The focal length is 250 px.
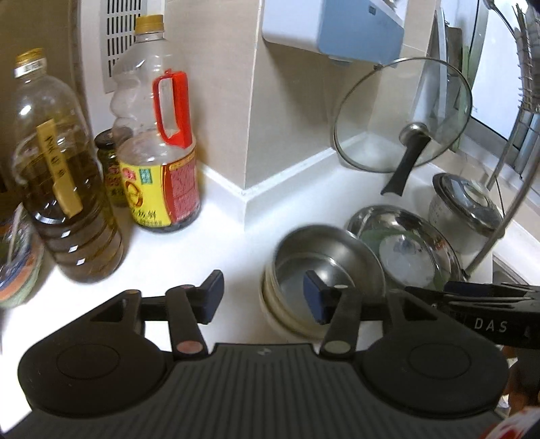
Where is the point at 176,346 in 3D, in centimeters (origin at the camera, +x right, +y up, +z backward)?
(-2.4, -3.7, -6.0)

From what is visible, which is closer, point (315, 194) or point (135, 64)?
point (135, 64)

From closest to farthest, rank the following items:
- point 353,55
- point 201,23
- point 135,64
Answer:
point 135,64, point 353,55, point 201,23

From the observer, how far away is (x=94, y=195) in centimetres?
23.6

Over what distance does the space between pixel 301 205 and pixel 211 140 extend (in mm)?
190

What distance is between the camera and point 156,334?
0.236 metres

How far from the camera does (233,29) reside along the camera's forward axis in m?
0.234

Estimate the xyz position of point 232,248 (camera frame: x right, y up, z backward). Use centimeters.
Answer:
(-4.4, -5.0, -34.9)

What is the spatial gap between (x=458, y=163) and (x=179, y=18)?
683 mm

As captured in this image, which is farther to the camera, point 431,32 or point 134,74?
point 431,32

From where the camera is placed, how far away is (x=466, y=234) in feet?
1.152

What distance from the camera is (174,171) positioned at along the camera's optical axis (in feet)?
0.963

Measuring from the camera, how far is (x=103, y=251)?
0.267 meters

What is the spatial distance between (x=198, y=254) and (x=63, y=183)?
20.2 cm

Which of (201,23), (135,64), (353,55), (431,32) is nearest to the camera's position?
(135,64)

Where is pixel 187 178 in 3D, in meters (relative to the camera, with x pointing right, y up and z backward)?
(-0.101, 0.045, -0.320)

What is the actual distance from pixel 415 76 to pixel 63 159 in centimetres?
69.9

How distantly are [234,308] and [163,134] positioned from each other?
0.222m

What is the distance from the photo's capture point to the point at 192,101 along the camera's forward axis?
347mm

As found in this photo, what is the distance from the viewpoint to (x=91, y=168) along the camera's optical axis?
0.234 m

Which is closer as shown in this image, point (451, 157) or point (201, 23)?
point (201, 23)

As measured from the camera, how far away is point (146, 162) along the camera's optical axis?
0.894ft

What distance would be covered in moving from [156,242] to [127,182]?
99mm
